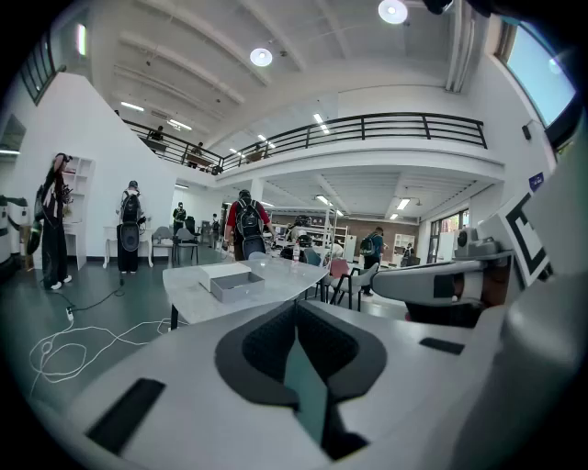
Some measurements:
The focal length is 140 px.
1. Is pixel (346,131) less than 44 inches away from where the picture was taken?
nope
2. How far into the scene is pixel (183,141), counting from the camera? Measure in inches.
around 133.9 inches
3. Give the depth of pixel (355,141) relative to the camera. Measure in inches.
around 85.1 inches
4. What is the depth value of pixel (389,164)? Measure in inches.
around 76.2 inches
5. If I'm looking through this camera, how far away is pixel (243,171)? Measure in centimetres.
around 366.9 centimetres
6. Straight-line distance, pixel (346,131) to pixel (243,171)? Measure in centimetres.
around 286.8 centimetres
